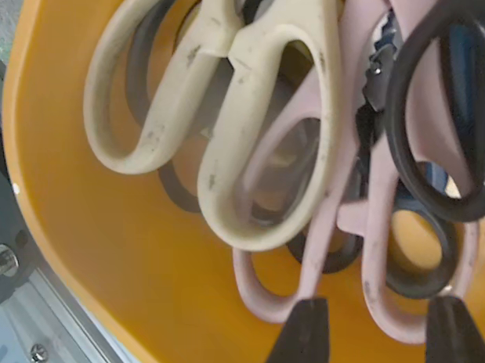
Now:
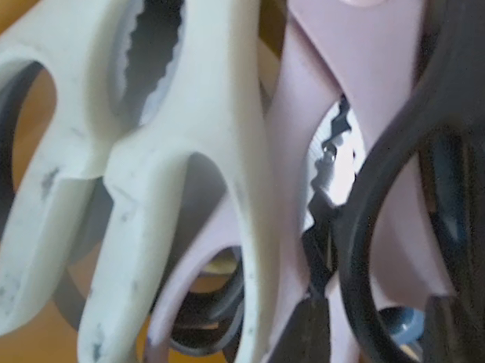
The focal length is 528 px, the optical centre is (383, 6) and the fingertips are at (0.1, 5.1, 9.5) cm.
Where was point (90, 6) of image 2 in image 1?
out of view
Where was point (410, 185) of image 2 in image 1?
[434, 65]
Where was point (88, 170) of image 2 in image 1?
[220, 48]
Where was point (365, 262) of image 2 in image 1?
[403, 110]
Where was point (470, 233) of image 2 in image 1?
[476, 113]
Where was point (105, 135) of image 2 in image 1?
[232, 25]
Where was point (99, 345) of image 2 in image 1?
[214, 175]
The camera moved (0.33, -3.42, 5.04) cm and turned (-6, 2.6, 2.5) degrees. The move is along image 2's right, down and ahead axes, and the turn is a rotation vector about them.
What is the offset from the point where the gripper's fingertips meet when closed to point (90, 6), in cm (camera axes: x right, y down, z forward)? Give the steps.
Match in image 1: out of view, so can't triangulate
Estimated depth: about 9.5 cm
Right of the camera = (x - centre x) * depth / focal length = (90 - 383) * 9.5 / 528 = -5.3 cm
Down from the camera = (y - centre y) * depth / focal length = (6 - 6) * 9.5 / 528 = 0.0 cm
Offset = (right, down, depth) - fingertips = (-5.3, 0.0, 9.5) - (0.1, 5.1, 9.5) = (-5.4, -5.1, 0.0) cm
Between the fingers? no
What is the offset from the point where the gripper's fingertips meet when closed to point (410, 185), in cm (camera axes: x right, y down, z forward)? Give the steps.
Match in image 1: (434, 65)
Lens distortion: small
Without the rotation = (434, 65) rotated by (6, -2.6, -2.5) degrees = (411, 8)
Parallax in y = 8 - 185 = -177 px
Pixels from centre = 8 - 6 = 2 px
Depth = (focal length * move down - pixels from centre * move ahead) / parallax = (528 * (-3.42) - 2 * 5.04) / (-177) = (-1805.76 - 10.08) / (-177) = -1815.84 / (-177) = 10.3 cm
Right of the camera: about 0.5 cm
Down from the camera: about 3.3 cm
Offset = (right, down, depth) - fingertips = (0.5, 3.3, 10.3) - (0.1, 5.1, 9.5) = (0.4, -1.8, 0.8) cm
Between the fingers? no
